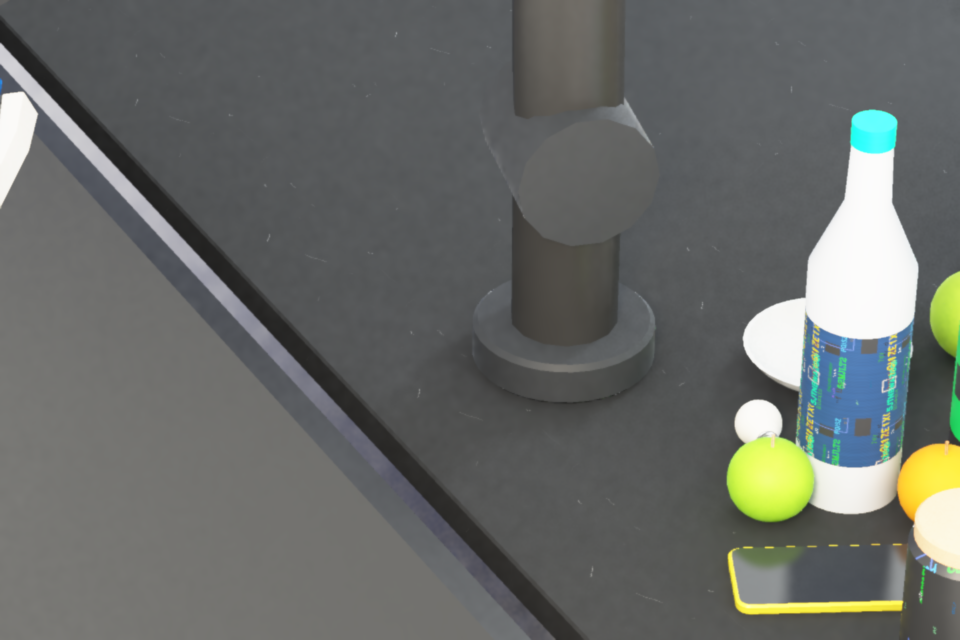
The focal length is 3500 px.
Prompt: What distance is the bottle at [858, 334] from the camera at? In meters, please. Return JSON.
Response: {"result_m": 2.42}

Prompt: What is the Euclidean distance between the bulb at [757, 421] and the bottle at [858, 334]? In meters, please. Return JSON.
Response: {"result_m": 0.16}

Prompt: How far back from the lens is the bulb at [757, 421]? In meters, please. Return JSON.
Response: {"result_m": 2.55}

